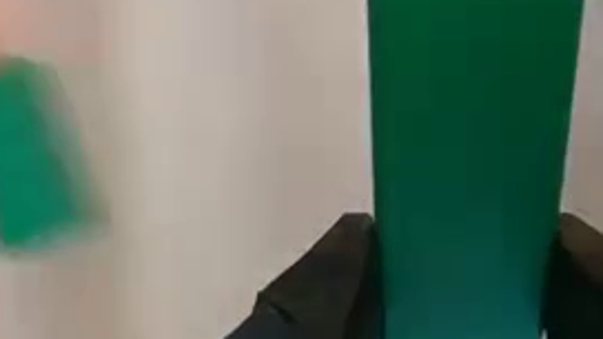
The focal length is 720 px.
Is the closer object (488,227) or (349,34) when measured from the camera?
(488,227)

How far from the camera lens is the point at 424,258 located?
0.09 meters

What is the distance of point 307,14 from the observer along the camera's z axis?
0.24 meters

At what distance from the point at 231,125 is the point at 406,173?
0.17 metres

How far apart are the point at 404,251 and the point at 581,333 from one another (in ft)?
0.08

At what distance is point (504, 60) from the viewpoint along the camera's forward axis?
0.252 ft

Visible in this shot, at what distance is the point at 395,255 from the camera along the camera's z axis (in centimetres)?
9.3

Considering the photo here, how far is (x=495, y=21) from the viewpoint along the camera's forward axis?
7.4 cm

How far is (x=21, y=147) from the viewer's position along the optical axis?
25.7cm

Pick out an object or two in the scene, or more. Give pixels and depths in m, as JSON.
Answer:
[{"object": "long green plastic brick", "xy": [479, 76], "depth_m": 0.078}]

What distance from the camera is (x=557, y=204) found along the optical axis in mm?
87

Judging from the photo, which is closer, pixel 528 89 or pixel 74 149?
pixel 528 89

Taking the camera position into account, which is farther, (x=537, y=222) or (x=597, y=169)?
(x=597, y=169)

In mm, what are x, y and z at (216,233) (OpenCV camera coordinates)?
(-28, 22, 253)

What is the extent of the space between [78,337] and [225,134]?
9.4 centimetres

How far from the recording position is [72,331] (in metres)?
0.28

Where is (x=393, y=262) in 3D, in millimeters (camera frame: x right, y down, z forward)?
(12, 12, 94)

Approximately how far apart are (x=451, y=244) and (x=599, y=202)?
13.3cm
